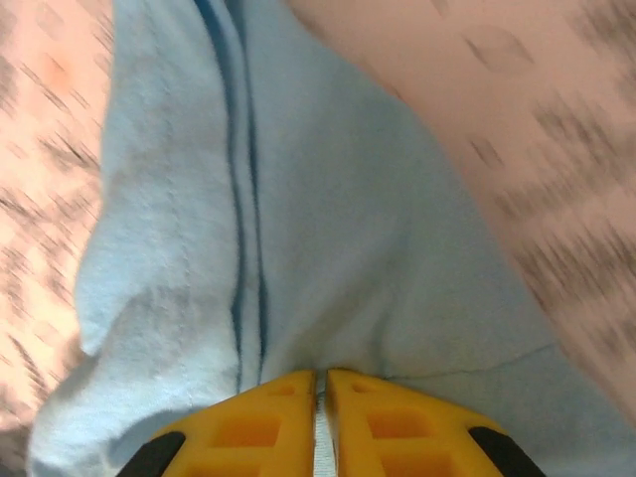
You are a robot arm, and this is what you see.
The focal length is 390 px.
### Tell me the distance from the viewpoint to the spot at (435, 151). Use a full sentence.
From the look of it, the spot at (435, 151) is 7.4 cm from the camera.

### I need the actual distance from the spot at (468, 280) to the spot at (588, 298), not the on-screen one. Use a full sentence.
The vector from the spot at (468, 280) to the spot at (588, 298) has a length of 2.1 cm.

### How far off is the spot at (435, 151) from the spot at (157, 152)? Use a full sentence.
The Euclidean distance from the spot at (157, 152) to the spot at (435, 151) measures 6.4 cm.

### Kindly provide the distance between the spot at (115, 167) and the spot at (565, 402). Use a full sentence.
In the real scene, the spot at (115, 167) and the spot at (565, 402) are separated by 11.2 cm, point to point.

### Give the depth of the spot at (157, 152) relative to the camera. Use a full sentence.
Seen from the camera, the spot at (157, 152) lies at a depth of 9.2 cm.

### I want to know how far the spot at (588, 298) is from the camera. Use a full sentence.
Along the camera's viewing axis, the spot at (588, 298) is 7.0 cm out.

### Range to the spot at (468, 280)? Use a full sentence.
The photo places the spot at (468, 280) at a depth of 7.4 cm.

